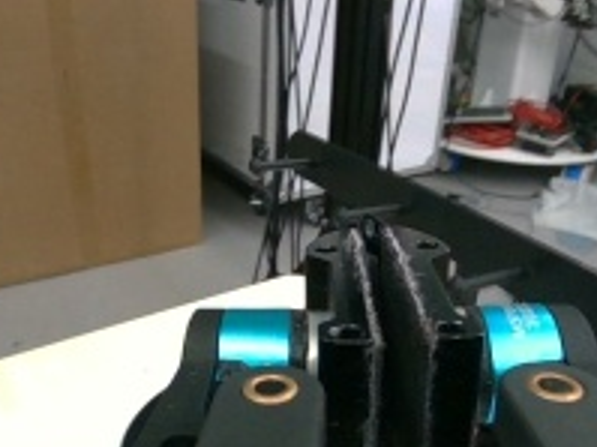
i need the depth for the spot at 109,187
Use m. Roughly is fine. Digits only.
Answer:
1.9
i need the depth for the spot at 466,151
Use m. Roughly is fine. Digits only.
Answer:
2.7
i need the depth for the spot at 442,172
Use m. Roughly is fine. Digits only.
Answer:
2.9
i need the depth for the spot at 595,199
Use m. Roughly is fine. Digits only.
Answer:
2.6
